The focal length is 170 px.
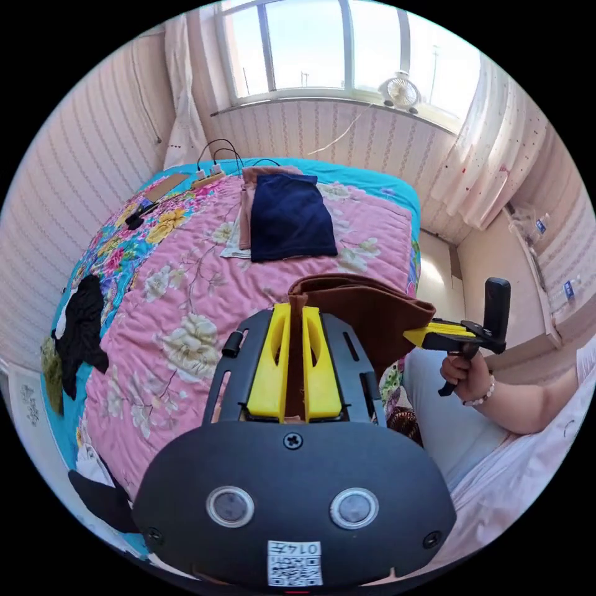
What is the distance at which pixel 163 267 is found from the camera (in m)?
0.487

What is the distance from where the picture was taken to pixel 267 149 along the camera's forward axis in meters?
1.219

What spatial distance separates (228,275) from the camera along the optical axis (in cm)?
46.7

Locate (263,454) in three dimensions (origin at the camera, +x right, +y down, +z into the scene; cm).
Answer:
(-1.1, 4.7, 4.2)

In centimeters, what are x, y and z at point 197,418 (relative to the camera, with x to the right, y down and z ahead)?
(-24.2, 27.2, 32.0)

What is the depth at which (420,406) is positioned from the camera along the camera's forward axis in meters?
0.323

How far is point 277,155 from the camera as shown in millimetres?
1262

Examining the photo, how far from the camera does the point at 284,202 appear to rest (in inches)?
19.77

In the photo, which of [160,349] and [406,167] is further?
[406,167]

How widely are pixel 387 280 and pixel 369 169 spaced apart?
127.8 centimetres

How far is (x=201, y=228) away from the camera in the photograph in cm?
57.1

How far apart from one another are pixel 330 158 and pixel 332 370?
5.466 feet

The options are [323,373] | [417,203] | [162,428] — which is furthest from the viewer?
[417,203]

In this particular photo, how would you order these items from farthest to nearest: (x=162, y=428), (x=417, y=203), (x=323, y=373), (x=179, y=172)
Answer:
(x=179, y=172)
(x=417, y=203)
(x=162, y=428)
(x=323, y=373)

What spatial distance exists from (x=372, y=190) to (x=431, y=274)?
3.228 ft

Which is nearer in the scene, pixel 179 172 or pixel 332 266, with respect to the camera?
pixel 332 266

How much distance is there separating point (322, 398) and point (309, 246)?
1.472 feet

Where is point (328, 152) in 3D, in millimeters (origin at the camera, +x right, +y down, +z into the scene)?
(244, -1247, 1108)

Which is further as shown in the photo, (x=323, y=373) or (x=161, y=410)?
(x=161, y=410)

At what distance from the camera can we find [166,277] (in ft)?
1.537

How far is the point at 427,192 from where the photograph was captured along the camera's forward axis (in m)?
1.031

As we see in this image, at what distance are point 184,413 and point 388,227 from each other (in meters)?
0.821

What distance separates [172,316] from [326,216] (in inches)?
21.17
